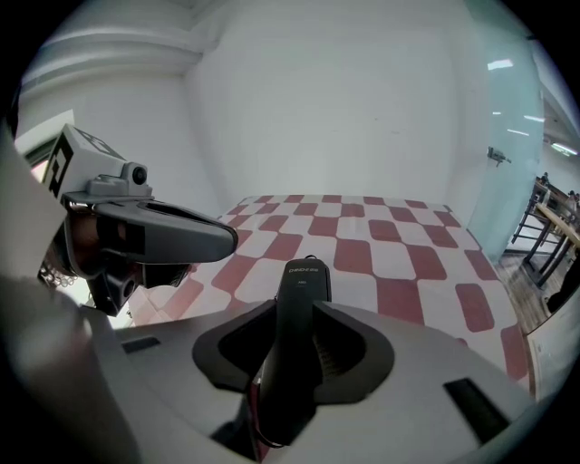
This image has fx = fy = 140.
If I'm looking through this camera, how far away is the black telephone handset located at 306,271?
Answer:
Approximately 0.145 m
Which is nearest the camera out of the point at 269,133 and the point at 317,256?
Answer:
The point at 317,256
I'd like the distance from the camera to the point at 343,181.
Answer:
Approximately 0.923 m
